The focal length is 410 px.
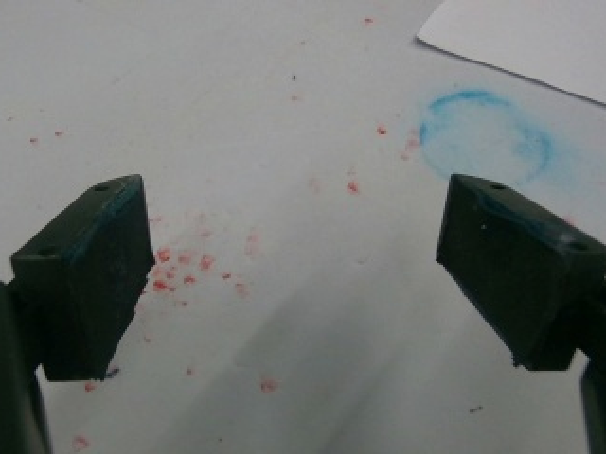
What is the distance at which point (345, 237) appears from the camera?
144 millimetres

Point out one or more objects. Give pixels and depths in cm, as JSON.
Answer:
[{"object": "paper", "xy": [572, 44], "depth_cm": 18.0}]

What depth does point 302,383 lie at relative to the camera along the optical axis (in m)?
0.121

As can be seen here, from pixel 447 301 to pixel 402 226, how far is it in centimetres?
2.9

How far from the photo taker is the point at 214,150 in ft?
0.550

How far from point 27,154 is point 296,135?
0.399 feet

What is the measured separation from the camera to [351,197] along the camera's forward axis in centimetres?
15.1

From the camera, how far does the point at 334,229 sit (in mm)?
145

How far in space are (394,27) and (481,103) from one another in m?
0.059

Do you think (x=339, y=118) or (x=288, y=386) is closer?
(x=288, y=386)

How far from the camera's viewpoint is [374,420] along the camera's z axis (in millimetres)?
114

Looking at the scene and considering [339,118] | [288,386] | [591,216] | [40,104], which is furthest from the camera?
[40,104]

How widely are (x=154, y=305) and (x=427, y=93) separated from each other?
0.136 metres

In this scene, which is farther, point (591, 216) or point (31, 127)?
point (31, 127)

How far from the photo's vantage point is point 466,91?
0.565 ft

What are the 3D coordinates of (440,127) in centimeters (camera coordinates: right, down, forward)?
(5.3, -3.9, 16.4)

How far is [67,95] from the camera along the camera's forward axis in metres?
0.193

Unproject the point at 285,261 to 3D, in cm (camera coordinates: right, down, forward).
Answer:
(-0.6, 1.2, 14.1)
